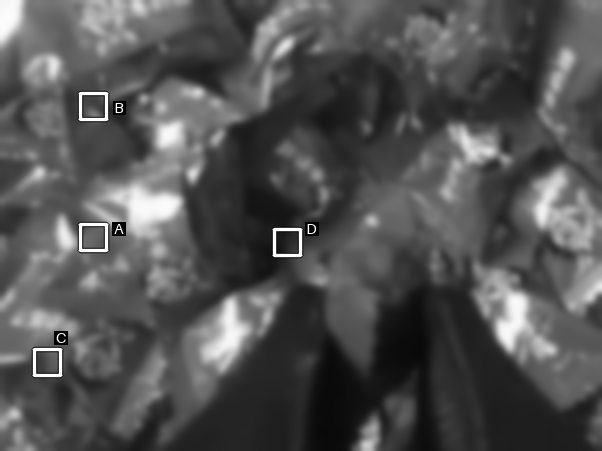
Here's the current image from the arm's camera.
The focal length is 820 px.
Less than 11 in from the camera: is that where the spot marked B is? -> Yep
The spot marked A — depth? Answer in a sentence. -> The spot marked A sits about 8.0 in away.
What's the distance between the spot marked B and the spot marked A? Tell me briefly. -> Best guess: 1.3 in.
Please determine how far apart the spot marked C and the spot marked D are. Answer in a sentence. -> I get 2.4 in.
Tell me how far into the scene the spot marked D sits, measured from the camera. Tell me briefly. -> Around 8.2 in.
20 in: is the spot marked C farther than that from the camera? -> Nope
